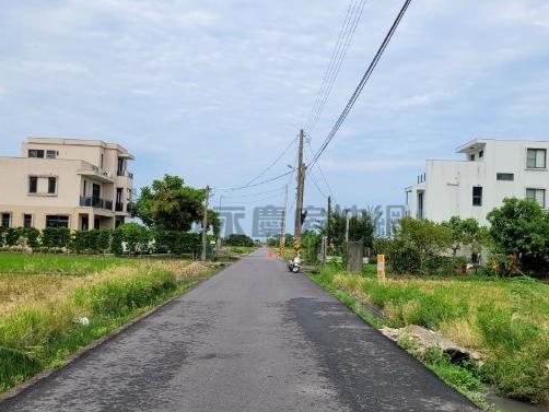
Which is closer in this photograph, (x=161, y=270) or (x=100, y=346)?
(x=100, y=346)

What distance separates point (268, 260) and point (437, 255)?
21835 mm

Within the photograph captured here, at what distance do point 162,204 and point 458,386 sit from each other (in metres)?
41.4

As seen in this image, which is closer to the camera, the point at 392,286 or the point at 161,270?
the point at 392,286

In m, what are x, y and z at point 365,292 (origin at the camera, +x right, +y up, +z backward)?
(2.87, -2.72, -17.41)

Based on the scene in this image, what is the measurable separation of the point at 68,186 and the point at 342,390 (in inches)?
1754

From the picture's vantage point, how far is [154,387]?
6.48 meters

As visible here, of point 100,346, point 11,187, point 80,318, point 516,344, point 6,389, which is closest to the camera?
point 6,389

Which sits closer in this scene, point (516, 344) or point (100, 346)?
point (516, 344)

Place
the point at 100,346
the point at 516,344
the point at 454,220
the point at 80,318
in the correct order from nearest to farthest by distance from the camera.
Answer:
the point at 516,344 < the point at 100,346 < the point at 80,318 < the point at 454,220

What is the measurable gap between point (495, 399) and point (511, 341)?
3.72 ft

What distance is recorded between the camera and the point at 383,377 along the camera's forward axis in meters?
7.18

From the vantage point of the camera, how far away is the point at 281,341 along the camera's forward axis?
9631 millimetres

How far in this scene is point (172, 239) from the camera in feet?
147

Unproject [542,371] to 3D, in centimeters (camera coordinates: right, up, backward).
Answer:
(323, -199, -662)

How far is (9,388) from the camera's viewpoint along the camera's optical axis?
625 cm

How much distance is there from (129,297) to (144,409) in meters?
9.17

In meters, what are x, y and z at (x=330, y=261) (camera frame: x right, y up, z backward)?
(4.07, -4.04, -40.12)

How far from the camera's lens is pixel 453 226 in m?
37.6

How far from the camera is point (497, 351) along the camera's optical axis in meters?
7.61

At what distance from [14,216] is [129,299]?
1444 inches

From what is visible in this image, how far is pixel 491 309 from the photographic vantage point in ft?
30.8

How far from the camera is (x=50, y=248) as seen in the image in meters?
42.3
